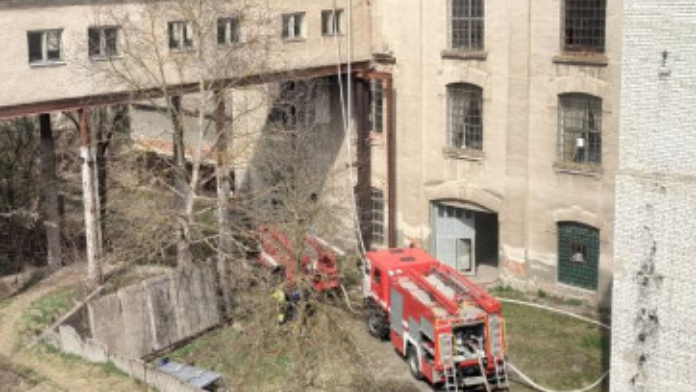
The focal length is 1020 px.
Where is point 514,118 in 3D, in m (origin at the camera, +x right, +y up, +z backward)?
(4.27, 2.01, -26.15)

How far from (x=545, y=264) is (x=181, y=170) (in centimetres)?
960

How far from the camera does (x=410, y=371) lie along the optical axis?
71.0ft

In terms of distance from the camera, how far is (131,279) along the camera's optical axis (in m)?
25.5

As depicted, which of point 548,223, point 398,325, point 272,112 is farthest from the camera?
point 272,112

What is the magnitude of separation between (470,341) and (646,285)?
5.99 m

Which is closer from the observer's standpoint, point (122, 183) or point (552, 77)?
point (552, 77)

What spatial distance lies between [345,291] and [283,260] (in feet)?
5.84

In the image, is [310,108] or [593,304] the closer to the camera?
[593,304]

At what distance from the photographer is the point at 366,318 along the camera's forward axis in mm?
24850

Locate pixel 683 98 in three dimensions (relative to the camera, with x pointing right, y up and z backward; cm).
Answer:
(462, 134, -1406)

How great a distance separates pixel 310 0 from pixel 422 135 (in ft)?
15.9

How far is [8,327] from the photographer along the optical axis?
22.8 metres

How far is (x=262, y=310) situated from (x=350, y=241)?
10.5 m

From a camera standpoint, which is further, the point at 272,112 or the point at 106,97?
the point at 272,112

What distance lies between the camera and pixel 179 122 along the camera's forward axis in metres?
25.5

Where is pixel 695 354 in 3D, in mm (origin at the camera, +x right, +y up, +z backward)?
(4858, -2213, -14472)

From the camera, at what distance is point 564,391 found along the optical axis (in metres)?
20.8

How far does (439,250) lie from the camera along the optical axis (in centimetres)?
2906

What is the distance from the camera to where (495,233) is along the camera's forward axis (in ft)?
97.1

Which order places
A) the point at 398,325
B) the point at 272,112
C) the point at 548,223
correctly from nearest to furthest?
1. the point at 398,325
2. the point at 548,223
3. the point at 272,112

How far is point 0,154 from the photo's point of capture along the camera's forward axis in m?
31.0

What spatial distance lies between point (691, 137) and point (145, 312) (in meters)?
13.3
